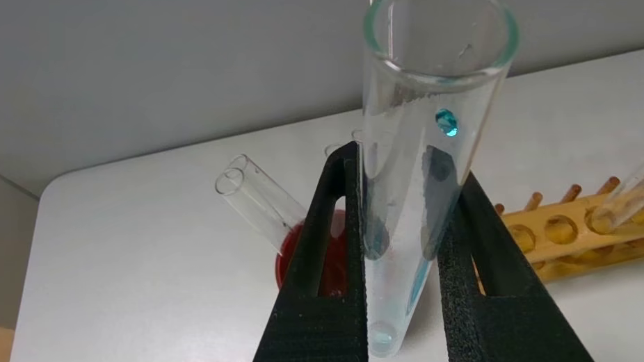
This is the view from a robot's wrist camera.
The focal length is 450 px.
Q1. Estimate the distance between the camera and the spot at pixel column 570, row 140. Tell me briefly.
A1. 42.6 centimetres.

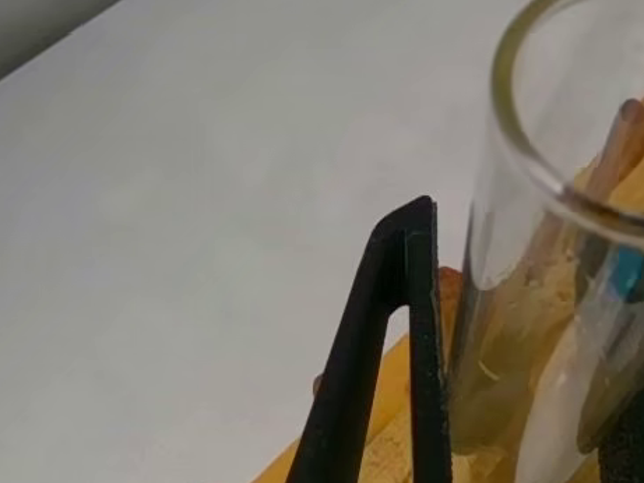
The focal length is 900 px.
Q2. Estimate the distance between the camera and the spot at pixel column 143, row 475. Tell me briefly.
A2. 23.6 centimetres.

